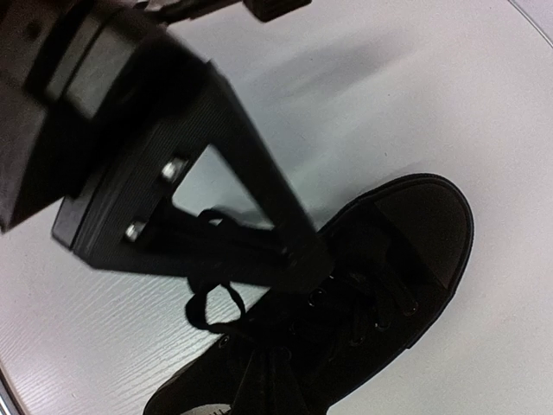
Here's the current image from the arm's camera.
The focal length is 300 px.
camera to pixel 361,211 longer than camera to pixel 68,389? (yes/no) No
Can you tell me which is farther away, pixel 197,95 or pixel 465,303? pixel 465,303
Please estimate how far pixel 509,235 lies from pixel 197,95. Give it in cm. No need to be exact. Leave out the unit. 23
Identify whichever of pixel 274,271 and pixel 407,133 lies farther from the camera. pixel 407,133
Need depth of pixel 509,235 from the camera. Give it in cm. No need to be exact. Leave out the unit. 18
